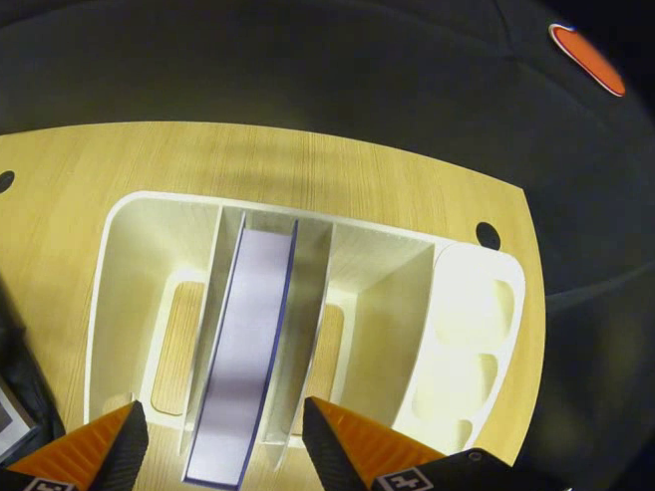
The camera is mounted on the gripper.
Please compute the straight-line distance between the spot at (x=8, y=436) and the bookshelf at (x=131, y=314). ~0.283 m.
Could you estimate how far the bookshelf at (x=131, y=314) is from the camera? ~0.252 m.
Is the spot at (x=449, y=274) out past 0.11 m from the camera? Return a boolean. True
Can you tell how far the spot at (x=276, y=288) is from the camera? ~0.149 m.
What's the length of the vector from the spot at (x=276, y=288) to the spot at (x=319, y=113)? ~0.346 m.
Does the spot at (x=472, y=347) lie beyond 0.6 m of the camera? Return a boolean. False
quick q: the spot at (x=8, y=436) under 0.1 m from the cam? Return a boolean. False
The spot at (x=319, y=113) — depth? ~0.409 m.
